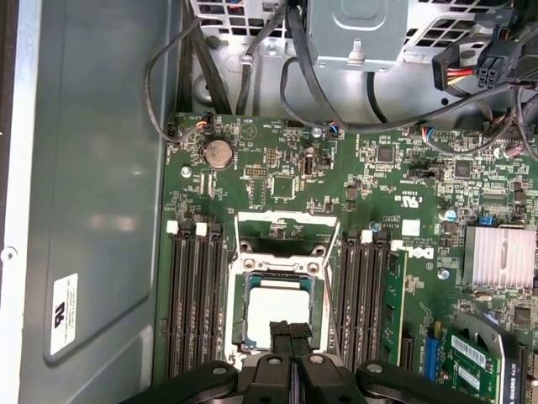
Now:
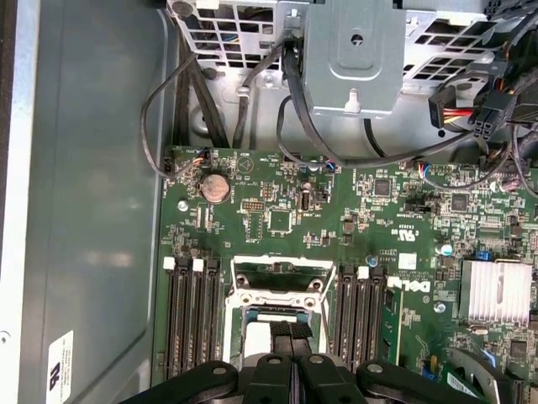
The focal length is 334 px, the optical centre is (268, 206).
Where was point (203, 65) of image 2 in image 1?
[206, 32]
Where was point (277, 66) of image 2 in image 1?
[280, 33]
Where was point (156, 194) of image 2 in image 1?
[160, 160]
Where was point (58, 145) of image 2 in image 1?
[64, 80]
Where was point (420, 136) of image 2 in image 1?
[423, 104]
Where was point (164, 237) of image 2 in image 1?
[167, 204]
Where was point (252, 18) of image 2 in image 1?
out of view
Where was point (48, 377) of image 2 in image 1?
[53, 314]
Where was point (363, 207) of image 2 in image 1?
[366, 173]
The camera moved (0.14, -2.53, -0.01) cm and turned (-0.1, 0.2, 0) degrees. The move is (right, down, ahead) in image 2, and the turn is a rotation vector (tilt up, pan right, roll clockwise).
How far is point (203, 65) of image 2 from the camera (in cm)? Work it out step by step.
Match in image 1: (206, 32)
Lens distortion: small
With the camera's turn undone = (206, 32) rotated by (0.1, -0.2, 0) degrees = (205, 31)
Disparity in y = 31 − 65 = -34 px
Pixels from centre = 31 − 206 = -175 px
Depth = (focal length × move down − pixels from centre × move ahead) / disparity = (334 × (-2.53) − (-175) × (-0.01)) / (-34) = (-845.02 − 1.75) / (-34) = -846.77 / (-34) = 24.9 cm
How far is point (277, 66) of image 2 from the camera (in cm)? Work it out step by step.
Match in image 1: (280, 33)
Lens distortion: small
With the camera's turn undone = (280, 33) rotated by (0.1, -0.2, 0) degrees = (279, 32)
Disparity in y = 32 − 66 = -34 px
Pixels from centre = 32 − 206 = -174 px
Depth = (focal length × move down − pixels from centre × move ahead) / disparity = (334 × (-2.53) − (-174) × (-0.01)) / (-34) = (-845.02 − 1.74) / (-34) = -846.76 / (-34) = 24.9 cm
